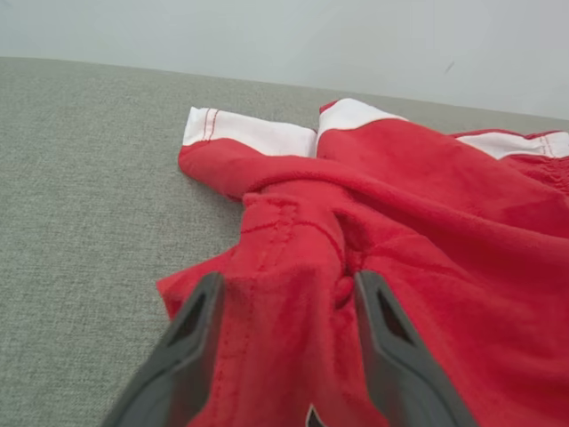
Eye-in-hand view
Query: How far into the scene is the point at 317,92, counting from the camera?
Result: 40.5 centimeters
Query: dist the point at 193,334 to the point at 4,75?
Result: 37.3 centimeters
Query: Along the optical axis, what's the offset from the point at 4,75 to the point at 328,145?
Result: -12.0 centimeters
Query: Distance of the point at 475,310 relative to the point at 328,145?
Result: 11.9 centimeters
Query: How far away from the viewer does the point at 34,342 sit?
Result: 16.2 centimeters
